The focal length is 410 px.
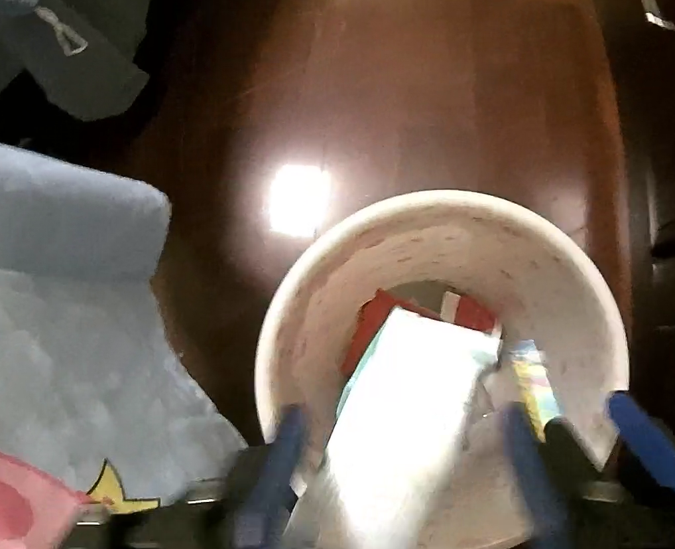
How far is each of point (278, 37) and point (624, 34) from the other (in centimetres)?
51.5

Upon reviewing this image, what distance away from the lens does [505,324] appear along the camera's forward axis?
392 millimetres

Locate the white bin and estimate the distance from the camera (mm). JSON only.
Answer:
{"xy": [441, 198], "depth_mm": 221}

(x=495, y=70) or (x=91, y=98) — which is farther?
(x=495, y=70)

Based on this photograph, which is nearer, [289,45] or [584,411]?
[584,411]

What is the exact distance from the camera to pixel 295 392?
0.257 meters

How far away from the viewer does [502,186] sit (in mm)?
474

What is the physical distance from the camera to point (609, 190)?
450mm

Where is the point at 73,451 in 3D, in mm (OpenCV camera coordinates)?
(-129, 78, 149)

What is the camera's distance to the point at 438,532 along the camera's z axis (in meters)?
0.215

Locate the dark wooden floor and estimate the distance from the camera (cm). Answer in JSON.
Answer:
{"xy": [408, 50], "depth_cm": 52.1}

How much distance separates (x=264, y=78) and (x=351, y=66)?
127 millimetres

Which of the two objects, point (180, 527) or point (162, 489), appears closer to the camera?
point (180, 527)

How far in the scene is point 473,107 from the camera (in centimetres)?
49.5

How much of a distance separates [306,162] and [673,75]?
468 millimetres

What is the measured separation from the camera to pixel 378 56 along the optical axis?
525mm

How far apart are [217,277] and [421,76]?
38.6 centimetres

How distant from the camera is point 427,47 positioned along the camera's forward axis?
0.518 m

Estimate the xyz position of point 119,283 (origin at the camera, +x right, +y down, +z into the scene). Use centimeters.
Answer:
(-17.9, 0.4, 29.7)
